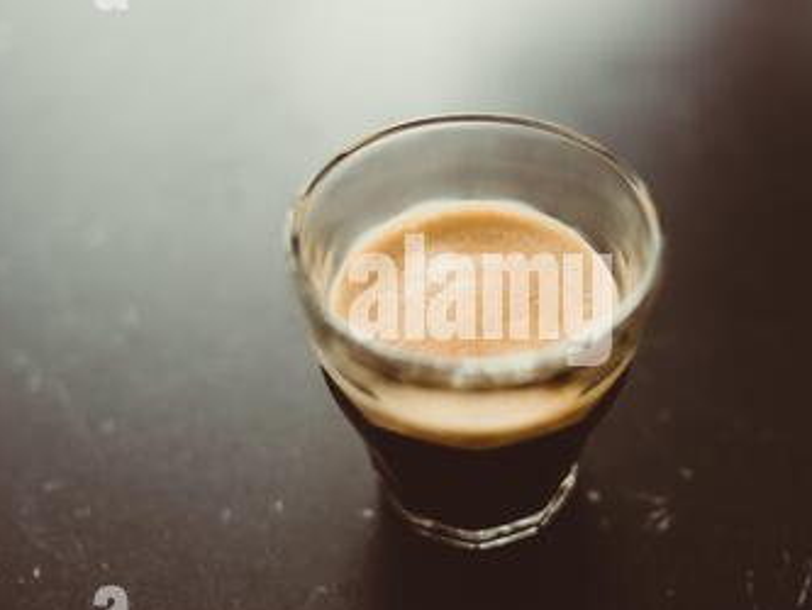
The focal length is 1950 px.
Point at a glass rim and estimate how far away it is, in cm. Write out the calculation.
Position in the image: (501, 362)
Edges: (291, 269), (662, 259)
Apparent span = √((662 - 291)² + (269 - 259)²) = 371 px
True span ≈ 6.2 cm
Depth = focal length × true span / apparent span = 1950 × 6.2 / 371 = 32.6 cm
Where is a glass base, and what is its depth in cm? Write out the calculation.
Position in the image: (486, 533)
Edges: (410, 528), (557, 513)
Apparent span = √((557 - 410)² + (528 - 513)²) = 148 px
True span ≈ 2.8 cm
Depth = focal length × true span / apparent span = 1950 × 2.8 / 148 = 36.9 cm
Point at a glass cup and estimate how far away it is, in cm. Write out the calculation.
Position in the image: (503, 403)
Edges: (474, 115), (474, 545)
Apparent span = 545 - 115 = 430 px
True span ≈ 7.8 cm
Depth = focal length × true span / apparent span = 1950 × 7.8 / 430 = 35.4 cm
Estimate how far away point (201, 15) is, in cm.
46.2
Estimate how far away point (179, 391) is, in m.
0.387
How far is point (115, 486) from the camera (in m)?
0.375
